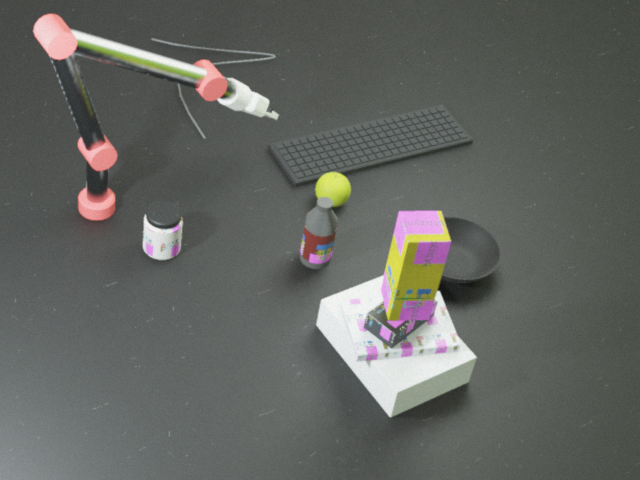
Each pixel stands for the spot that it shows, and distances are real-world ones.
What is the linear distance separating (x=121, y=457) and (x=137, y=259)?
1.490ft

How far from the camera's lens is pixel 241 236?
2487 mm

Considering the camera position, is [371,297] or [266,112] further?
[266,112]

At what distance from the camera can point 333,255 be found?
248.3 cm

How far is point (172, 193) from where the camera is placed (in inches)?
100.36

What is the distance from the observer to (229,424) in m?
2.159

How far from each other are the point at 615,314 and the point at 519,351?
23.5 cm

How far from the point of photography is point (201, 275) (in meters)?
2.399

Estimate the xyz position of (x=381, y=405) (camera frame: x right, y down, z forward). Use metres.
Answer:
(0.107, 0.289, 2.229)

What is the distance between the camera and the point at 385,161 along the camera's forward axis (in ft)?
8.815

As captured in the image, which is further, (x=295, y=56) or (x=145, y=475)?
(x=295, y=56)

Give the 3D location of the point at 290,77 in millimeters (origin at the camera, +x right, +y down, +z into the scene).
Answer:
(-66, -366, 2872)

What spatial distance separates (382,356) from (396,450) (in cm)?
16.3

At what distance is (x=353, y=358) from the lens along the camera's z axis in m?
2.263

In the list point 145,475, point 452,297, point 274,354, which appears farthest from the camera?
point 452,297

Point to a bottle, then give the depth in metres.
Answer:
[319, 235], 2.388 metres

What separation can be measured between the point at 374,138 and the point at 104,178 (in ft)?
2.033

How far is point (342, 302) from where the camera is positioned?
227.5cm
